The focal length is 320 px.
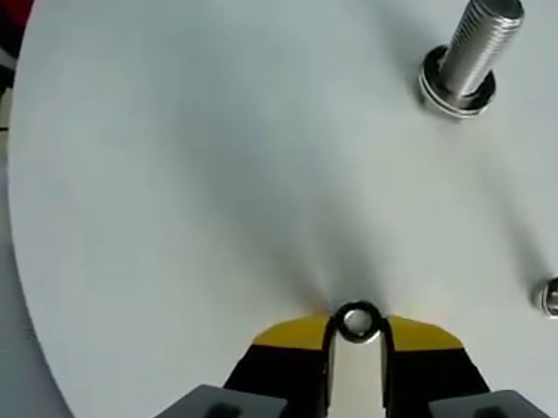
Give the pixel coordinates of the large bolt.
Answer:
(475, 43)

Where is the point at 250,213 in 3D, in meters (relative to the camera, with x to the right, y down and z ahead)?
(-0.013, 0.002, 0.141)

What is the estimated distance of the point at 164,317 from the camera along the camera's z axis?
0.472ft

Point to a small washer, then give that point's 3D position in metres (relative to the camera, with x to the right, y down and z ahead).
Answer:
[359, 323], at (0.032, 0.049, 0.124)

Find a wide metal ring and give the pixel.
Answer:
[454, 97]

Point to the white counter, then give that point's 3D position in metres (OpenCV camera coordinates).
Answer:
(200, 116), at (-0.042, -0.046, 0.155)

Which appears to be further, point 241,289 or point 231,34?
point 231,34

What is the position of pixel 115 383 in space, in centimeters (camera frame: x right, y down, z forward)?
(-10.1, 10.1, 14.6)

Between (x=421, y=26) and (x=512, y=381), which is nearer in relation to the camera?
(x=512, y=381)

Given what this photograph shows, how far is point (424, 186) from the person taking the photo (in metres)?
0.127

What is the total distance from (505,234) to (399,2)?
0.458ft

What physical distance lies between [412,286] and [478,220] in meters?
0.042

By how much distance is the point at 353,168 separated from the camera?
0.134m

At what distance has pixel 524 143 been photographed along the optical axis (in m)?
0.118

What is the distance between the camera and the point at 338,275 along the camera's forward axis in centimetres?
13.0

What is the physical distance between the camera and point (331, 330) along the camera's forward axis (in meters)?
0.098

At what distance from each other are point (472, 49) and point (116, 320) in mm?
206

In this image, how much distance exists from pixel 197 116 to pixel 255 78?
0.036 metres

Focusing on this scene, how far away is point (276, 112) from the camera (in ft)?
0.479

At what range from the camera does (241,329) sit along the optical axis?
135 mm

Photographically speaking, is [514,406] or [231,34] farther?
[231,34]
